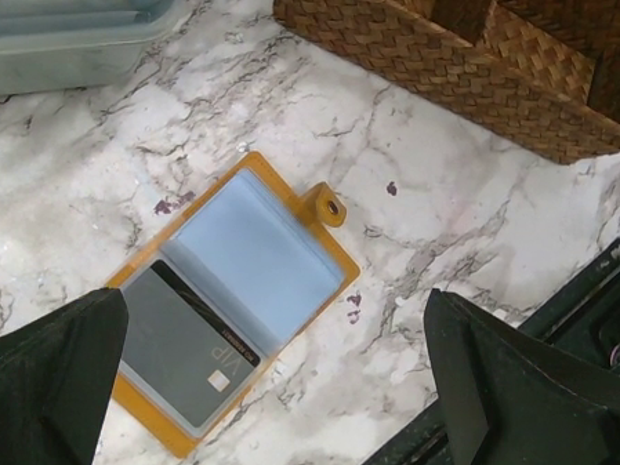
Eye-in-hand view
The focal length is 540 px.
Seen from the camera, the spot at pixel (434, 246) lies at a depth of 38.0 cm.
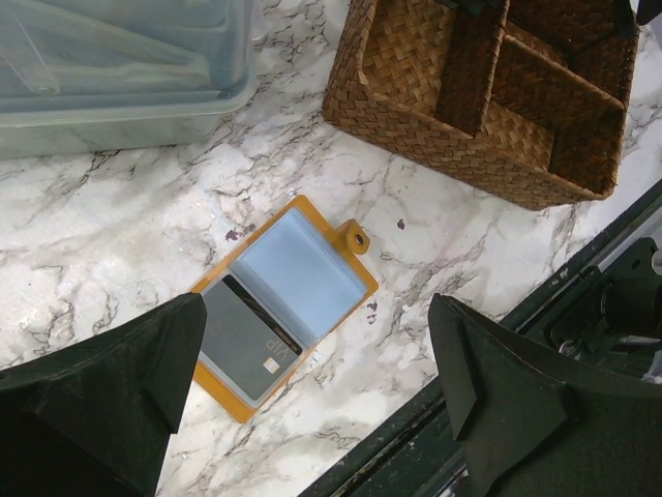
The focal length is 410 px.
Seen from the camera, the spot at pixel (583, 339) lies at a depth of 43.8 cm.
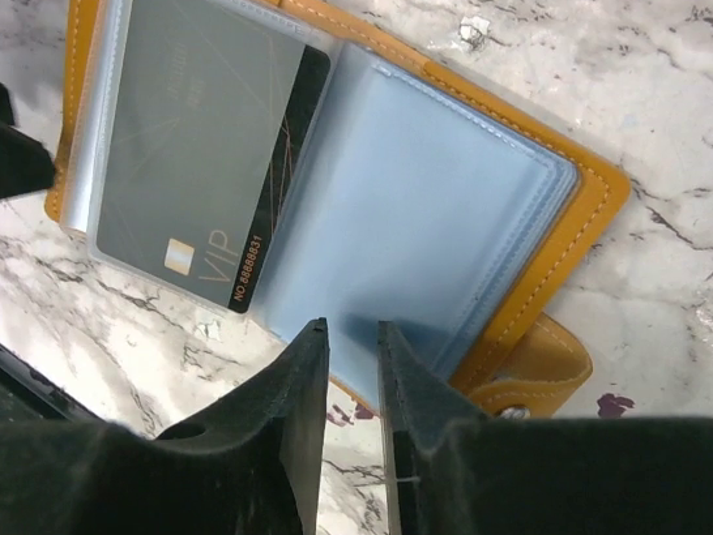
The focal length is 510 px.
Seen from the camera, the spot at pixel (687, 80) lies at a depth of 10.9 cm.
